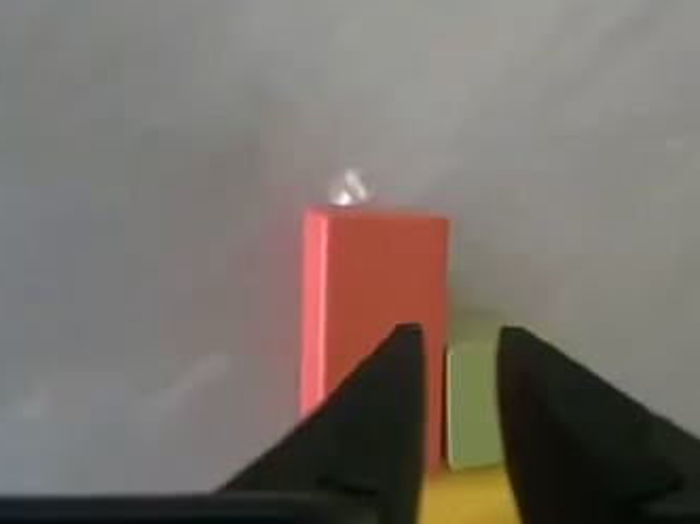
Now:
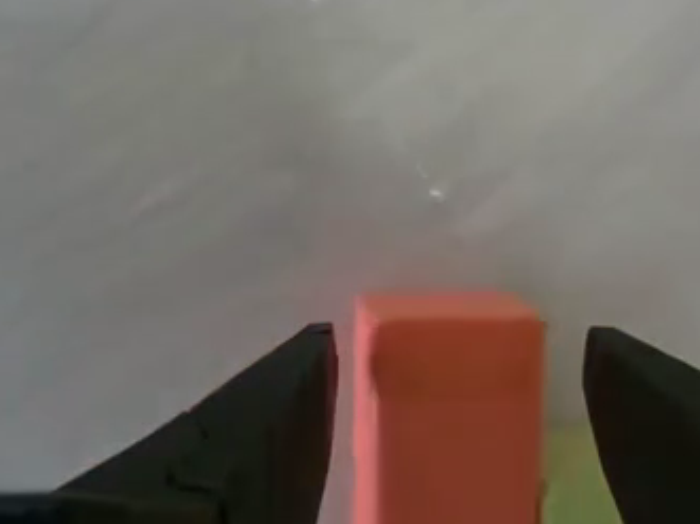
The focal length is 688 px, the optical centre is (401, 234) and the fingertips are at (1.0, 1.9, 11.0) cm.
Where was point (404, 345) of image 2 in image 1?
[343, 238]
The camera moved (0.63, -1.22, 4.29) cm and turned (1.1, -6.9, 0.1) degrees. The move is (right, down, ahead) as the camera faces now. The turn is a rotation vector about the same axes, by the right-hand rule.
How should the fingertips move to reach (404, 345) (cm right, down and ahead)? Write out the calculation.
Same point in image 1: (343, 238)
Lens distortion: small
With the camera's turn undone = (343, 238) rotated by (-1.1, 6.9, -0.1) degrees = (426, 251)
Shift in y = 251 − 345 = -94 px
Pixels from centre = 251 − 234 = 17 px
Depth = (focal length × move down − pixels from centre × move ahead) / shift = (688 × (-1.22) − 17 × 4.29) / (-94) = (-839.36 − 72.93) / (-94) = -912.29 / (-94) = 9.7 cm
Right of the camera = (x − centre x) × depth / focal length = (404 − 401) × 9.7 / 688 = 0.0 cm
Down from the camera = (y − centre y) × depth / focal length = (345 − 234) × 9.7 / 688 = 1.6 cm
Offset = (right, down, depth) − fingertips = (0.0, 1.6, 9.7) − (1.0, 1.9, 11.0) = (-1.0, -0.3, -1.3) cm
Would the fingertips close on that exact spot? yes
